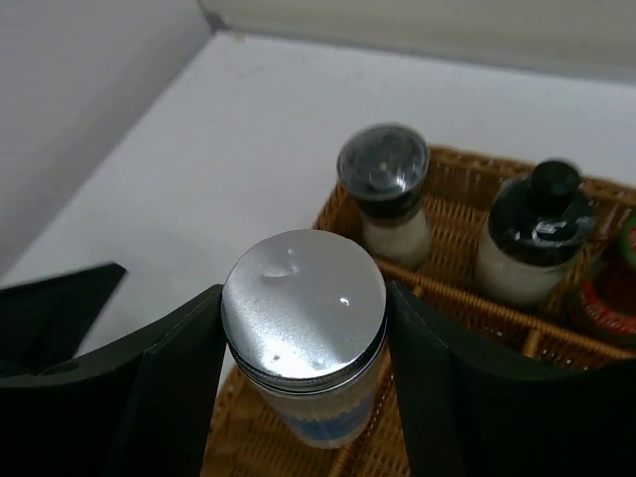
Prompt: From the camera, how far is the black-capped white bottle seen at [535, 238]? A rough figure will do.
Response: approx. 0.24 meters

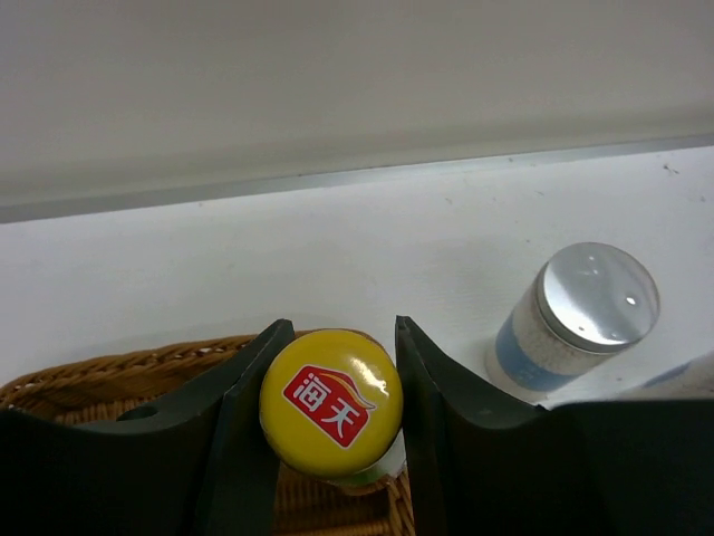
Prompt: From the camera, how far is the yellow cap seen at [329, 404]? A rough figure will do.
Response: approx. 0.09 meters

